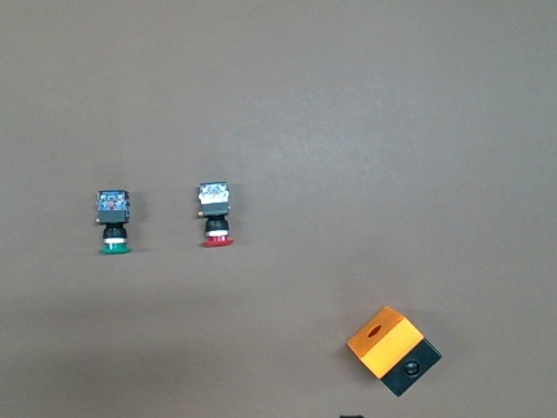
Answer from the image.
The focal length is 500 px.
A grasp on the orange block at [387, 338] requires a jaw opening of about 7.2 cm.
The orange block at [387, 338] appears at a camera distance of 57.8 cm.
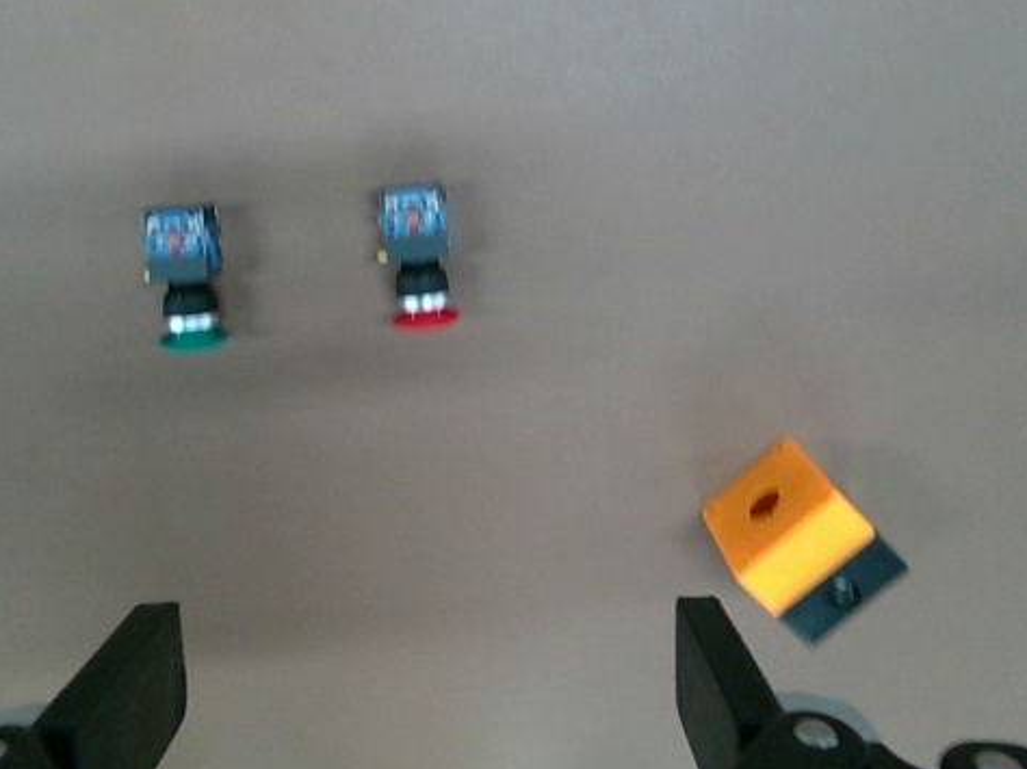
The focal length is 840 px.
The orange block at [781, 523] appears at a camera distance of 45.6 cm.
